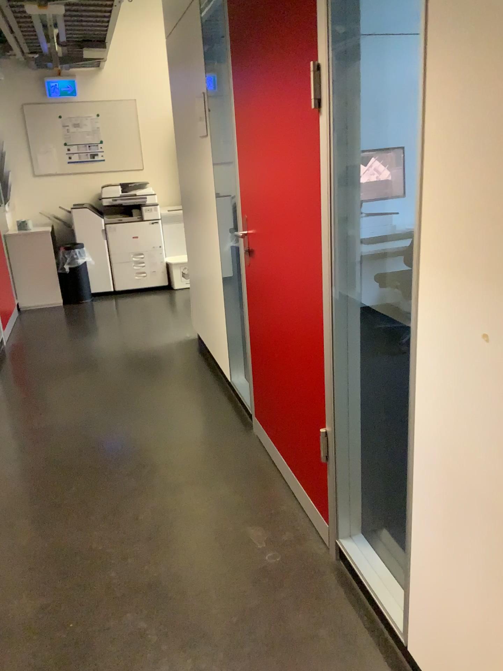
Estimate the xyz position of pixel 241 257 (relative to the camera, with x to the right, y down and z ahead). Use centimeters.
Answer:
(-5, -35, 269)

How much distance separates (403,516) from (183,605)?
2.67 feet

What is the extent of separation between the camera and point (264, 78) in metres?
1.99

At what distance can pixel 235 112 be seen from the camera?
7.57 feet

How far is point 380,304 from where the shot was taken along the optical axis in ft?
5.66

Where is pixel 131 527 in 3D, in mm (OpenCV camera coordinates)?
(-476, 792, 2211)

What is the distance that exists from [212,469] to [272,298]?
34.7 inches

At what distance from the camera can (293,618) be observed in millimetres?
1729

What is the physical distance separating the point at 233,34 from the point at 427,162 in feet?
4.75

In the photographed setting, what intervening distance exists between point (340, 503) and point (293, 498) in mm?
478

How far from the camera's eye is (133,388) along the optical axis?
139 inches

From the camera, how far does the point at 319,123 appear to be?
1.58 meters

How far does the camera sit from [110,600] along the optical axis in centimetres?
185

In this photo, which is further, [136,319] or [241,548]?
[136,319]

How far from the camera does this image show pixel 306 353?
2.00m

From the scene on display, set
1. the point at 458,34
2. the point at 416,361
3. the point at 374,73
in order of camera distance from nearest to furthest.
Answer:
the point at 458,34, the point at 416,361, the point at 374,73

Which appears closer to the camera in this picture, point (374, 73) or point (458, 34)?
point (458, 34)

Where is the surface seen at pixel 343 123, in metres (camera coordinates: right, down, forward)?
(0.25, -0.56, 1.52)

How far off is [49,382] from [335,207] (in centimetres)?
270

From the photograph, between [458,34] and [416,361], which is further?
[416,361]

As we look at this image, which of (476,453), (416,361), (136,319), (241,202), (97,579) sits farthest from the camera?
(136,319)

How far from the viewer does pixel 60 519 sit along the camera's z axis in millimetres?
2283

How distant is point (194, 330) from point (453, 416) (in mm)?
3414
